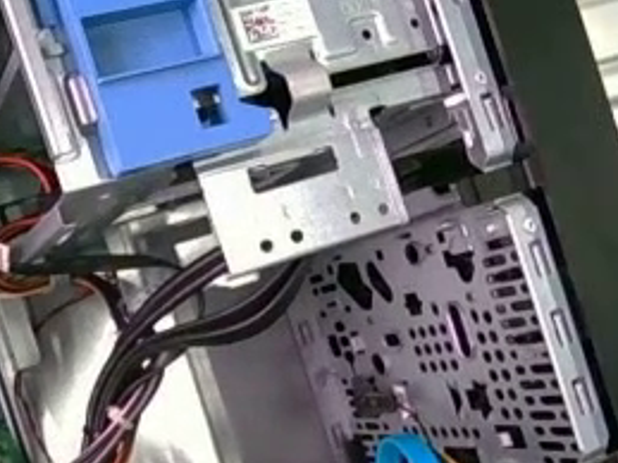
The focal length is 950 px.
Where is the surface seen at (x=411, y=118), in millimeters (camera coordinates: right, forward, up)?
(32, 311, 36)

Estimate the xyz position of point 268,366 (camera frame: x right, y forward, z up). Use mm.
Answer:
(-19, 441, -63)

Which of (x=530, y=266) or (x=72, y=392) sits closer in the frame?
(x=530, y=266)

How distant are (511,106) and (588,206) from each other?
0.039 meters

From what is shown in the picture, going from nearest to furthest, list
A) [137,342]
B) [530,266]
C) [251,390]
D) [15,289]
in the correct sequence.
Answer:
[530,266] < [137,342] < [15,289] < [251,390]

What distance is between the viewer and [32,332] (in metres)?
0.387

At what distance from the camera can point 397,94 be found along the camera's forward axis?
297 mm

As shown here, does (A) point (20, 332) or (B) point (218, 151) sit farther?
(A) point (20, 332)

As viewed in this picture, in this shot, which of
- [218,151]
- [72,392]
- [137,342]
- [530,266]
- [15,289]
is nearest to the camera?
[218,151]

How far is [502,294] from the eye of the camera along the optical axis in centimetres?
32.8

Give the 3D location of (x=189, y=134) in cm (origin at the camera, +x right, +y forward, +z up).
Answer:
(-3.2, 25.4, 2.6)

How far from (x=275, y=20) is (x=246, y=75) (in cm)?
2.0

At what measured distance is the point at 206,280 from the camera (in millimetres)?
324

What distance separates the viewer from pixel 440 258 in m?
0.352

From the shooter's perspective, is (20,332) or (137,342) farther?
(20,332)

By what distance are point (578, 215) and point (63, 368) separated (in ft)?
0.709

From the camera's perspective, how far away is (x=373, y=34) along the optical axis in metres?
0.296

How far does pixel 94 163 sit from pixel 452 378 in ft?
0.581

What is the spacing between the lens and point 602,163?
12.34 inches

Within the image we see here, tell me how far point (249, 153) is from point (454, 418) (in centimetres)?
15.6

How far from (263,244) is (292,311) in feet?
0.611

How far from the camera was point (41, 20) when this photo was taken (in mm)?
251

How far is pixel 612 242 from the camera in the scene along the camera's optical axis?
30.9 cm
